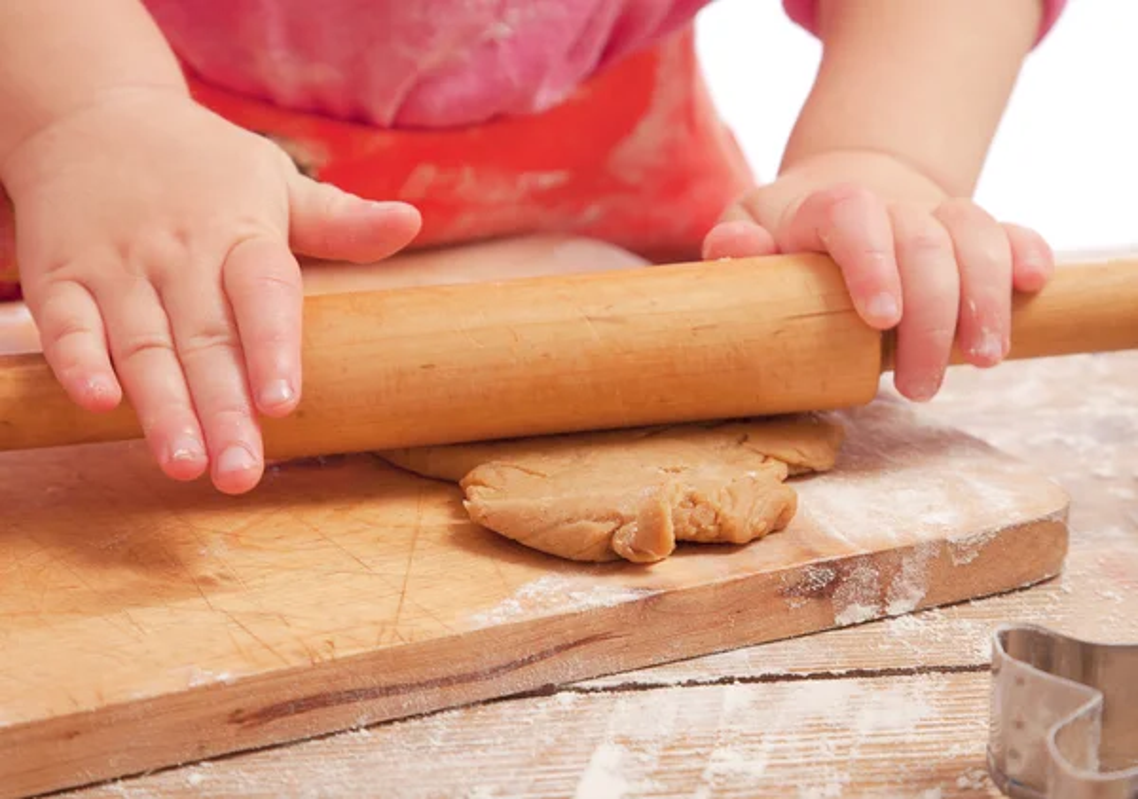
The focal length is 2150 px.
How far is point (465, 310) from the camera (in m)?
0.578
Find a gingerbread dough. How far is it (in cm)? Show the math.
Position in the image: (634, 484)
Edge pixels: (384, 458), (831, 465)
Apparent size = sqrt((831 - 384)^2 + (465 - 458)^2) = 447 px
Physical size ≈ 11.5 cm
Depth = focal length * physical size / apparent size = 2150 * 11.5 / 447 = 55.3 cm
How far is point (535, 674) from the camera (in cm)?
50.9
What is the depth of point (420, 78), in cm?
73.6
